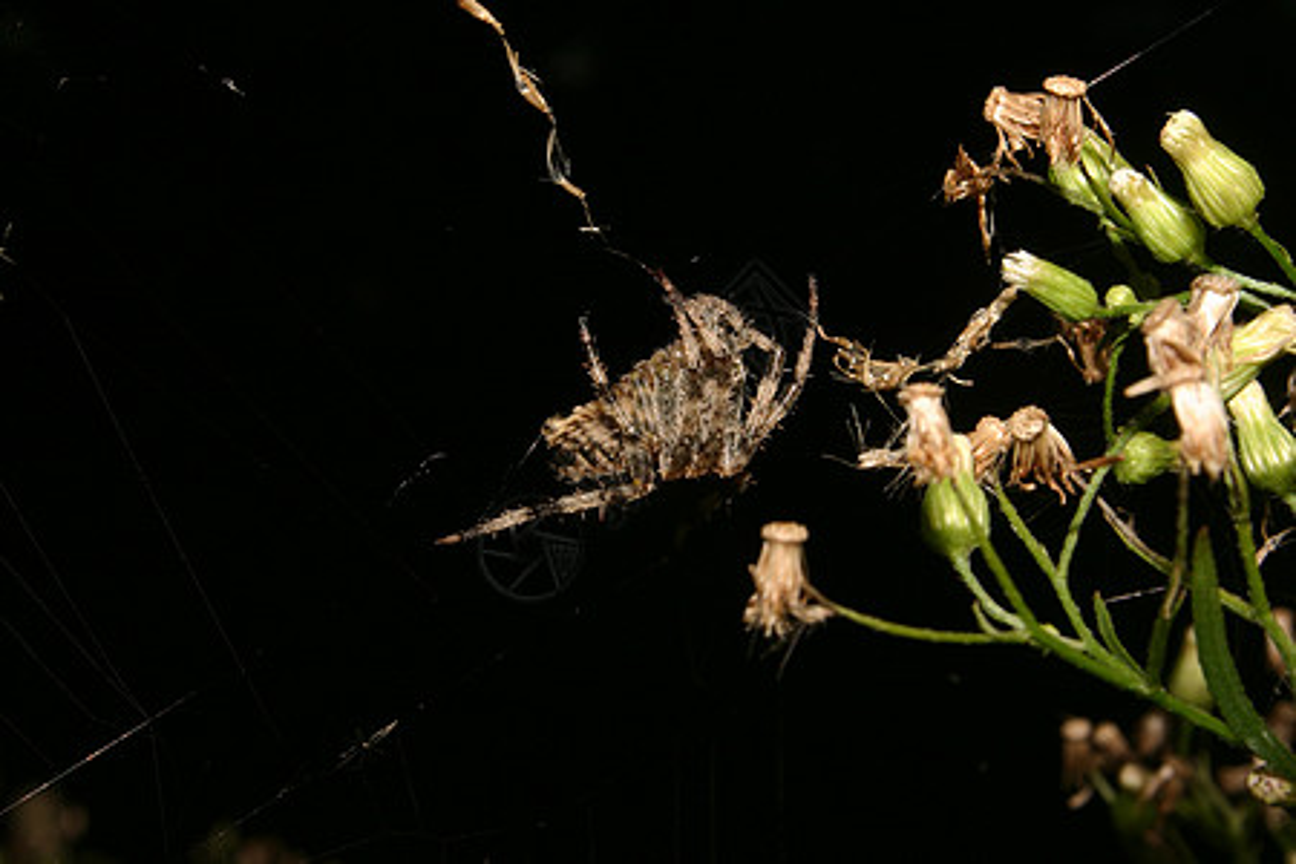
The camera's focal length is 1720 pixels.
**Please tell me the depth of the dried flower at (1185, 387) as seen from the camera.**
around 92 mm

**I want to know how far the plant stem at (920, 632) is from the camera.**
around 100 mm

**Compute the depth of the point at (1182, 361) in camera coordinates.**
around 93 mm

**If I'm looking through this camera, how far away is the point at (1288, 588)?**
around 135 mm

